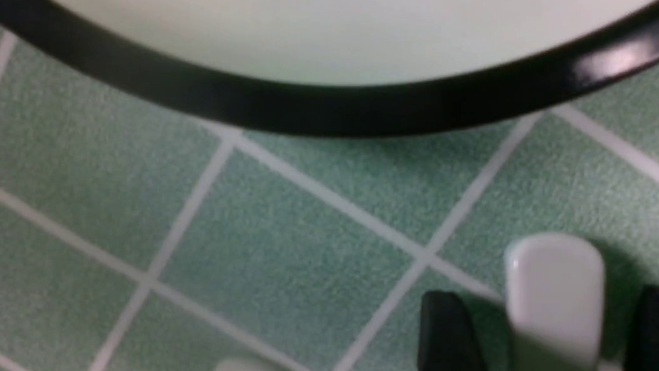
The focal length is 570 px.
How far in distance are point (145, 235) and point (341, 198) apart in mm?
42

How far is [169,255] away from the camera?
0.121 metres

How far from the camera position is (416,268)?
0.381 feet

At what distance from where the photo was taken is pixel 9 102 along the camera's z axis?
11.5 cm

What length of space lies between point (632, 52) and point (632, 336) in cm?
6.1

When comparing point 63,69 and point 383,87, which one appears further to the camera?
point 63,69

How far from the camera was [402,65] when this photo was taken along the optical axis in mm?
87

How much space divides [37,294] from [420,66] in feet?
0.322

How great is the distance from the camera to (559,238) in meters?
0.103

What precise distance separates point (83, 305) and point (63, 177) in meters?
0.029

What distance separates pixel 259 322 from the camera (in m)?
0.124

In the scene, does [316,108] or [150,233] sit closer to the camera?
[316,108]

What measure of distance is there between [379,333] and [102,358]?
63 millimetres

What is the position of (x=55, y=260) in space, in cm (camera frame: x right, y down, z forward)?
(-5.9, 1.6, 12.4)

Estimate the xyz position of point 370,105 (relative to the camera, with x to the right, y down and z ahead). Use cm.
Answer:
(0.6, -1.2, 8.5)

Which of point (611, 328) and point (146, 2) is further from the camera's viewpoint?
point (611, 328)

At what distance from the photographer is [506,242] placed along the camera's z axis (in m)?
0.112

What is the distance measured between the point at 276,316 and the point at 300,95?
0.184 ft

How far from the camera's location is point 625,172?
0.106 m

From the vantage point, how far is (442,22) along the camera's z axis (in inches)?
3.46

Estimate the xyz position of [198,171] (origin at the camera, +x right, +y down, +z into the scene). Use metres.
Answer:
(-0.026, -0.003, 0.115)
